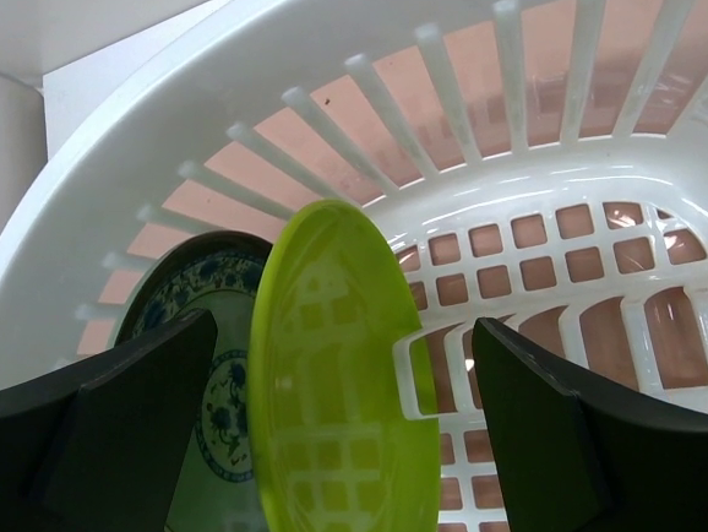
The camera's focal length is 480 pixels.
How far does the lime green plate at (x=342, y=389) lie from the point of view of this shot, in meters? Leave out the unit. 0.178
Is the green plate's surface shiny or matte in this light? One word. Shiny
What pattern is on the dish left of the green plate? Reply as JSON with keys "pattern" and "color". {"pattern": "floral", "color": "blue"}
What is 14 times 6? 14 times 6 is 84.
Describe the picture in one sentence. Two black gripper fingers reach toward a bright green plate standing beside a patterned dish in a white plastic rack.
